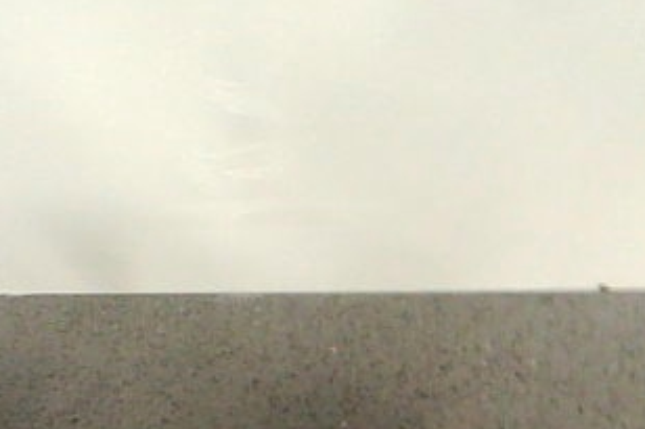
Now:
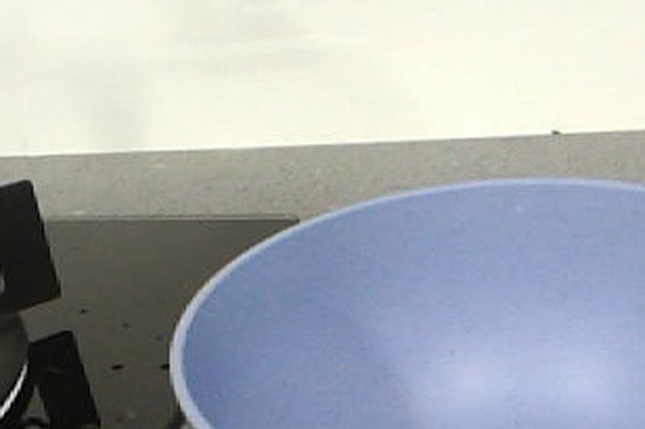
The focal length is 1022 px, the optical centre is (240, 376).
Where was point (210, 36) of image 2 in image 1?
[191, 196]
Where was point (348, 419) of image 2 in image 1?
out of view
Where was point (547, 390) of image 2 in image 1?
out of view
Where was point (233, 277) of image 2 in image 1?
out of view
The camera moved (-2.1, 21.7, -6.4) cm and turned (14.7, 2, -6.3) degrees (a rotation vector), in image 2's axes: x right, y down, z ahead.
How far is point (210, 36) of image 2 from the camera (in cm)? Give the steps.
In image 1: (191, 196)
Lens distortion: small
Without the rotation = (191, 196) rotated by (-14.7, -2, 6.3) degrees = (161, 453)
Shift in y = 453 - 36 = 417 px
Pixels from centre = 453 - 376 = 77 px
Depth = (focal length · move down - pixels from centre · move ahead) / shift = (1022 · 21.7 - 77 · (-6.4)) / 417 = (22177.4 - (-492.8)) / 417 = 22670.2 / 417 = 54.4 cm
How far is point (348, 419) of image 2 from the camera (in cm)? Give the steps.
In image 1: out of view, so can't triangulate
Estimated depth ≈ 30.0 cm
